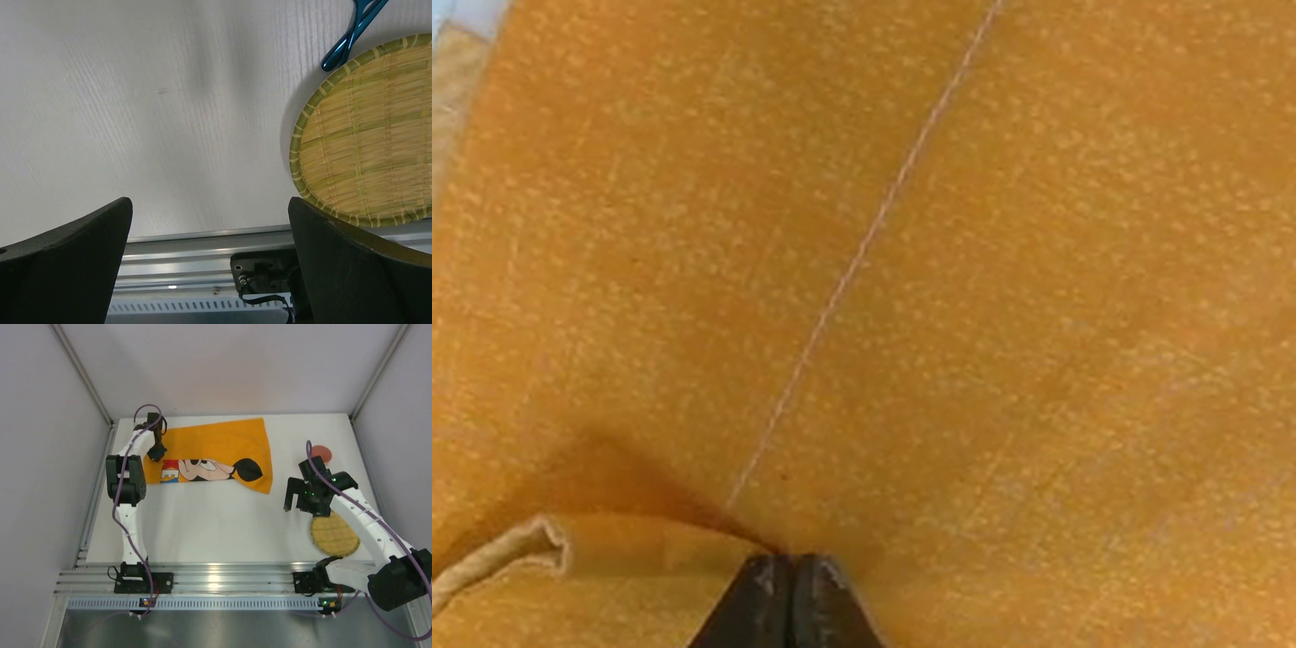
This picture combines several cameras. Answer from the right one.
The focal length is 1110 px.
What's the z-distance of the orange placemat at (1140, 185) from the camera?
Roughly 5.1 inches
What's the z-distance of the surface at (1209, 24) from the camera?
Roughly 5.0 inches
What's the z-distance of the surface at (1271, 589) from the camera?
Roughly 5.6 inches
